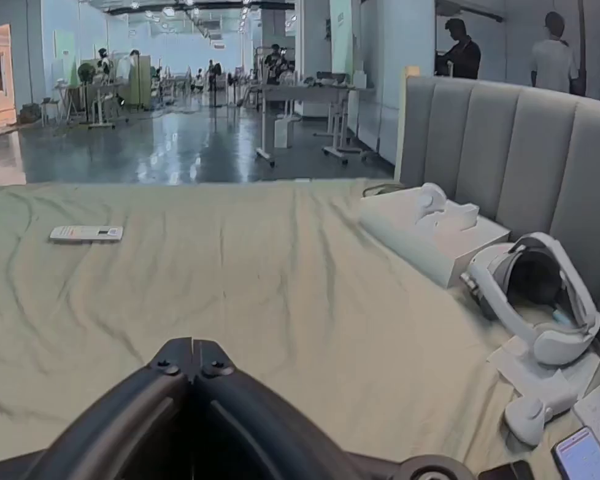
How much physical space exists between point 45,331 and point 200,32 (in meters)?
6.98

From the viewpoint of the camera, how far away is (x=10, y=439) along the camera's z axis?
0.23 meters

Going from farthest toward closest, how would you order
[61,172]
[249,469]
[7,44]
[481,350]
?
[7,44] > [61,172] > [481,350] > [249,469]

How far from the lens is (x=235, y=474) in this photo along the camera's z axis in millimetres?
67

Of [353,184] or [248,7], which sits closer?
[353,184]

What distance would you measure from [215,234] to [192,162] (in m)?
2.76

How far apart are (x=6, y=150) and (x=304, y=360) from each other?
16.589ft

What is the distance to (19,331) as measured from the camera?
36.3 centimetres

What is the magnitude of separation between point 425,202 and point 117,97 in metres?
6.54

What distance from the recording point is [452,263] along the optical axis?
0.60 meters

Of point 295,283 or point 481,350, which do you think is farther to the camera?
point 295,283

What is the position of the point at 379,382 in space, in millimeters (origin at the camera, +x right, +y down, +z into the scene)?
(106, 173, 414)

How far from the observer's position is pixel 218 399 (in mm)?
74

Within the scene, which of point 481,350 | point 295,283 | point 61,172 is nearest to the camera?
point 481,350

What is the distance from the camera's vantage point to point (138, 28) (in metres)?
5.62

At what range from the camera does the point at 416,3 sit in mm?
2425

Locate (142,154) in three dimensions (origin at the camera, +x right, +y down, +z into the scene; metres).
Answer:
(-1.670, -0.920, 3.406)

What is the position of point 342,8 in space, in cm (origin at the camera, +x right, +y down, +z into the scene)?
(68.8, -270.5, 365.8)

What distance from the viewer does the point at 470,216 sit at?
723 mm

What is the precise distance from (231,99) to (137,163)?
3.69 meters

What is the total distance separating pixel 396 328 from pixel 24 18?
7915 millimetres

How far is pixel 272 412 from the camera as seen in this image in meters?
0.07
